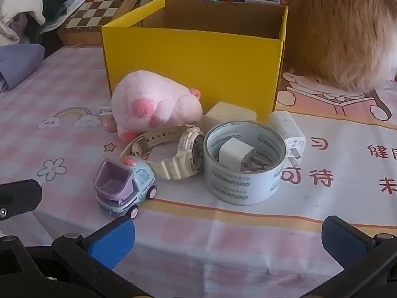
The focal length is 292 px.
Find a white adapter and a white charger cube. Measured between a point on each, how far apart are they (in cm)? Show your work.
White adapter: pixel (292, 133), depth ~ 30.2 cm
White charger cube: pixel (234, 155), depth ~ 30.1 cm
Offset across the image ~ 6.5 cm
Depth offset = 30.2 - 30.1 = 0.1 cm
Distance = sqrt(offset across the image**2 + depth offset**2) = sqrt(6.5**2 + 0.1**2) = 6.5 cm
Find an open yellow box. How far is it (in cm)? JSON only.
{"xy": [195, 61], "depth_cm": 33.8}
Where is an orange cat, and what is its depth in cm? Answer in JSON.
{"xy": [365, 22], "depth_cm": 41.1}
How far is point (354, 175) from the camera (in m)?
0.318
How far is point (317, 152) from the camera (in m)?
0.346
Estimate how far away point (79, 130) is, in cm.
35.6
